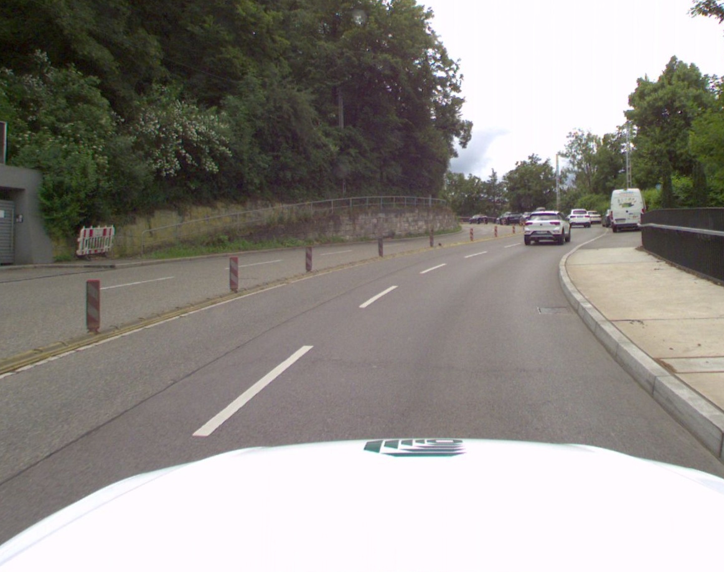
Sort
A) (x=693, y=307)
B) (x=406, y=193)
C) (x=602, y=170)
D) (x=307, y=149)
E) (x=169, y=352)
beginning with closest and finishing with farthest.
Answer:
(x=169, y=352), (x=693, y=307), (x=307, y=149), (x=406, y=193), (x=602, y=170)

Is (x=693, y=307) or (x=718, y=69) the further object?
(x=718, y=69)

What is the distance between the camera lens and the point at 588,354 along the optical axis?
6.49m

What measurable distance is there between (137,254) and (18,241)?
171 inches

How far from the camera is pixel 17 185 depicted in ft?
59.4

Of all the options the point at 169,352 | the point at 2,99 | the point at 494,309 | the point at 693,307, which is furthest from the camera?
the point at 2,99

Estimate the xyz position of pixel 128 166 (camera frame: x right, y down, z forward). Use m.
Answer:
(-8.09, -4.21, 21.47)

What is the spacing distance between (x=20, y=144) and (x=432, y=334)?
686 inches

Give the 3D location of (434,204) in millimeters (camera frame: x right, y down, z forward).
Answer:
(5960, -6515, 47621)

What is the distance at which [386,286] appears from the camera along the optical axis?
42.8ft

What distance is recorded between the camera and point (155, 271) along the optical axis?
17.3m

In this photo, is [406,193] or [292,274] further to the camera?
[406,193]

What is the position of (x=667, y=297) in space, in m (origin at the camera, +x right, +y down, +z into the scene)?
(4.70, 0.16, 9.02)

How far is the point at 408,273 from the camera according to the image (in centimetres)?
1570

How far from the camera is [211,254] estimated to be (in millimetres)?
22849

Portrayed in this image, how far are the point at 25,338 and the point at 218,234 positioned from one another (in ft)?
64.6

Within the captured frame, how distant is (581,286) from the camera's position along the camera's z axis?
10.9 m

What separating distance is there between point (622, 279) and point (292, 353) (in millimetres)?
7452

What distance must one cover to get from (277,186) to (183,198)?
6.80 metres

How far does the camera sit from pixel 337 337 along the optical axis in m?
7.71

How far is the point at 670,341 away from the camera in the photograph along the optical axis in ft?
20.2

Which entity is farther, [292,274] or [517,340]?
[292,274]

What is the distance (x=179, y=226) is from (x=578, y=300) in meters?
19.3
